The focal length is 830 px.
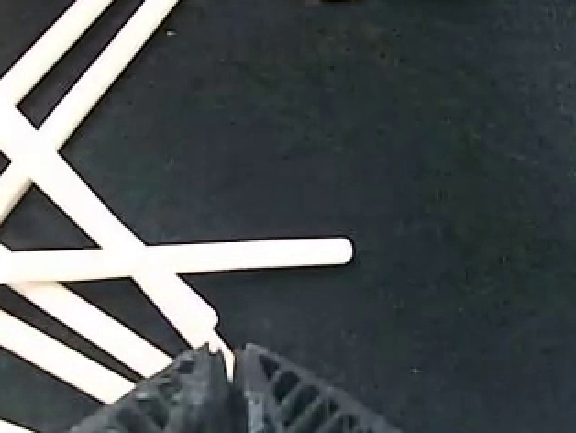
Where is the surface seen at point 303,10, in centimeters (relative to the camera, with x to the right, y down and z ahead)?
(0.4, -5.2, 21.2)

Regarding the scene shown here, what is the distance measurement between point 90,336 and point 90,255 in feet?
0.05

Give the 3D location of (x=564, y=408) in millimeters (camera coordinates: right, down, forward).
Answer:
(63, 44, 189)

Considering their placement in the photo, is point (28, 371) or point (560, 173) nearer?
point (28, 371)

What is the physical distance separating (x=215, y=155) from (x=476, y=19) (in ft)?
0.28

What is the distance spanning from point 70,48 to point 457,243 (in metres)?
0.10

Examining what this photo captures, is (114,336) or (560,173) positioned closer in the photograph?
(114,336)

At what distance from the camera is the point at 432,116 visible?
0.21 metres

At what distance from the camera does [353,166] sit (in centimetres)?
19.9

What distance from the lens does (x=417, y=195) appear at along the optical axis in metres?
0.20

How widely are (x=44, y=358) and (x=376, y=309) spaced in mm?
72

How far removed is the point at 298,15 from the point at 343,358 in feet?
0.29

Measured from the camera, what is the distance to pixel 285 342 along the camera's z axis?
178 mm

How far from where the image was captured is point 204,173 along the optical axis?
0.19m

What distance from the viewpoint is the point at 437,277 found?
19.3cm

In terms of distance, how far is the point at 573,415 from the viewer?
189mm

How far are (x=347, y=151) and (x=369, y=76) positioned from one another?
2.3 cm

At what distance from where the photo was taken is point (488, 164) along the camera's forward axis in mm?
209

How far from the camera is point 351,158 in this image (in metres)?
0.20

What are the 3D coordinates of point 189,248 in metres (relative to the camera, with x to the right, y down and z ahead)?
(-0.021, 0.007, 0.177)
